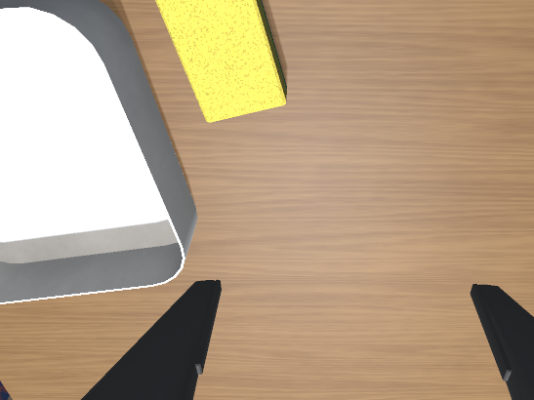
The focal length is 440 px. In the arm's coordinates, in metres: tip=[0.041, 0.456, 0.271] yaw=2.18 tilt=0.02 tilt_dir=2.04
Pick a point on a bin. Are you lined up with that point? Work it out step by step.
Bin: at (77, 156)
Spot straight below the gripper: (318, 34)
Error right in the image: about -0.212 m
Error up in the image: about -0.107 m
Image right, in the arm's axes = (cos(yaw), sin(yaw)) = (cos(2.18), sin(2.18)) = (-0.572, 0.820)
Image up, in the arm's axes = (-sin(yaw), cos(yaw)) = (-0.820, -0.572)
Move = error right * image right + error up * image up = -0.212 * (-0.572, 0.820) + (-0.107) * (-0.820, -0.572) = (0.209, -0.113) m
Goal = tip + move = (0.041, 0.456) + (0.209, -0.113) = (0.250, 0.343) m
Distance to move = sqrt(0.209^2 + (-0.113)^2) = 0.238 m
Lined up (within 0.02 m)? 0.238 >= 0.02, so no
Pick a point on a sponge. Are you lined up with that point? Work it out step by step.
Sponge: at (224, 41)
Spot straight below the gripper: (318, 34)
Error right in the image: about -0.067 m
Error up in the image: about 0.004 m
Image right, in the arm's axes = (cos(yaw), sin(yaw)) = (cos(2.18), sin(2.18)) = (-0.572, 0.820)
Image up, in the arm's axes = (-sin(yaw), cos(yaw)) = (-0.820, -0.572)
Move = error right * image right + error up * image up = -0.067 * (-0.572, 0.820) + 0.004 * (-0.820, -0.572) = (0.035, -0.057) m
Goal = tip + move = (0.041, 0.456) + (0.035, -0.057) = (0.076, 0.399) m
Distance to move = sqrt(0.035^2 + (-0.057)^2) = 0.067 m
Lined up (within 0.02 m)? 0.067 >= 0.02, so no
